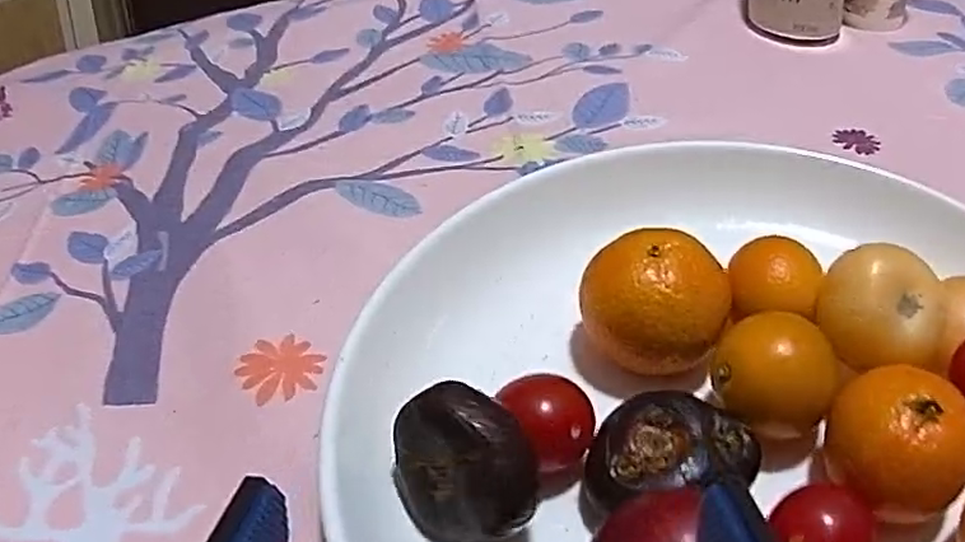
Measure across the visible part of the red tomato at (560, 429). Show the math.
Physical span ~ 2.8 cm
Endpoints: (528, 375), (581, 462)
Apparent span = sqrt((581 - 528)**2 + (462 - 375)**2) = 102 px
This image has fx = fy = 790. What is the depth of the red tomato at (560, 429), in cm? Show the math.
Distance = focal length * physical span / apparent span = 790 * 2.8 / 102 = 21.7 cm
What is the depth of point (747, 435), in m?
0.201
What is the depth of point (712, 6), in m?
0.508
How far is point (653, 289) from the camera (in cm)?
22.7
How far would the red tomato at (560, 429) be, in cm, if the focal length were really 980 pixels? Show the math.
Distance = focal length * physical span / apparent span = 980 * 2.8 / 102 = 26.9 cm
